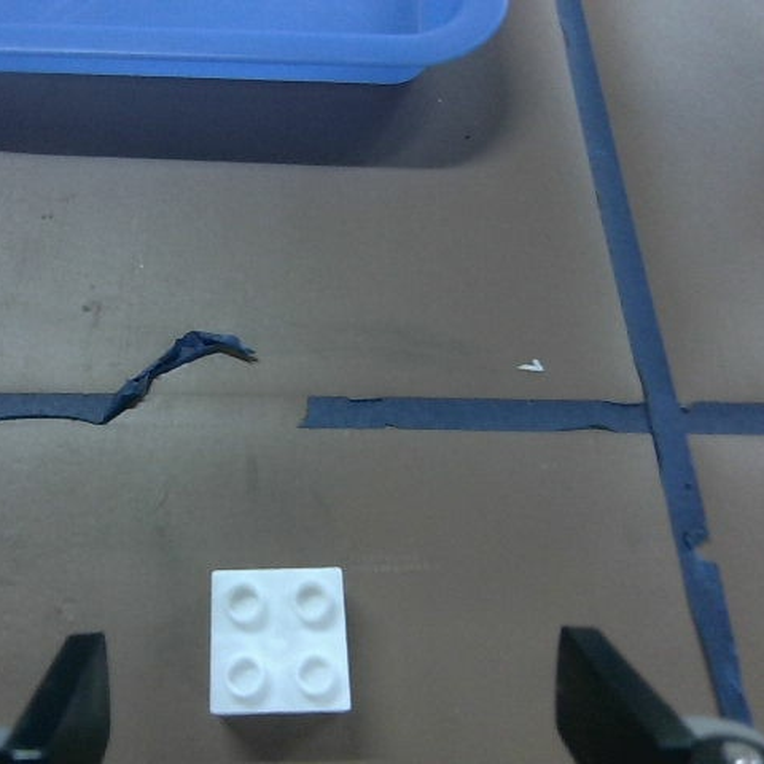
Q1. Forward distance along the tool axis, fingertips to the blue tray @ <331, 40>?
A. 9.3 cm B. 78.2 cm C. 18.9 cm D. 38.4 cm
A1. A.

